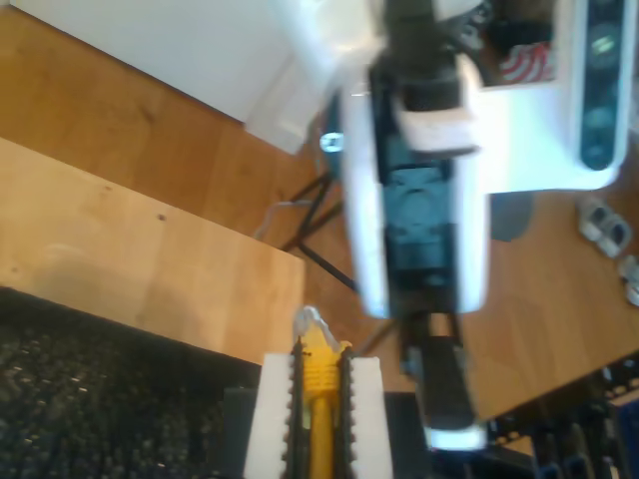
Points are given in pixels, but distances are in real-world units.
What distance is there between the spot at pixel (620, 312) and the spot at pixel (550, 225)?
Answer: 498mm.
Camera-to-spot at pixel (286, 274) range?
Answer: 759mm.
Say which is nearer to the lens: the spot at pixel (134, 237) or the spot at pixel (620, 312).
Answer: The spot at pixel (134, 237).
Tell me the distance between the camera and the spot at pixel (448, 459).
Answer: 654mm.
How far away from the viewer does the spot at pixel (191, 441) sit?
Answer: 468mm.
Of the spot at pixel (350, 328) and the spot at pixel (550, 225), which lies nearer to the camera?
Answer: The spot at pixel (350, 328).
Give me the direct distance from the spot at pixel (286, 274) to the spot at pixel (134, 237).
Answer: 190mm.
